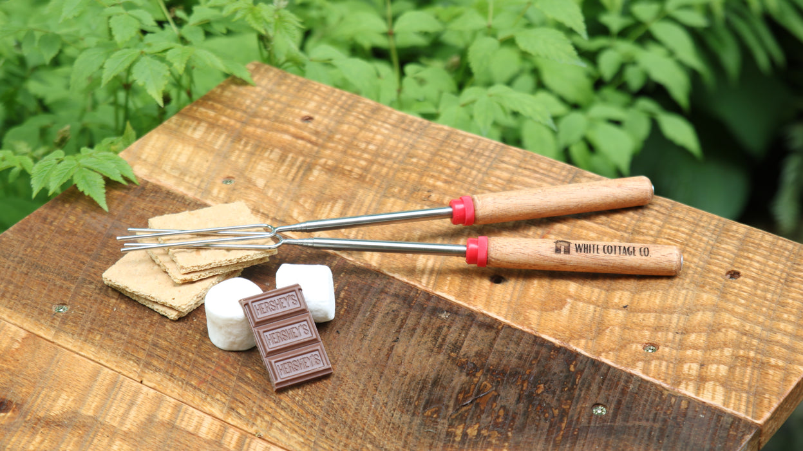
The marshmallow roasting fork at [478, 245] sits 20.1 inches from the camera.
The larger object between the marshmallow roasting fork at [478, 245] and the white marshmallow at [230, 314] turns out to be the marshmallow roasting fork.
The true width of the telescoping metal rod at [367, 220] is 0.2 inches.
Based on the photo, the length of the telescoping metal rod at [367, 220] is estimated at 4.0 inches.
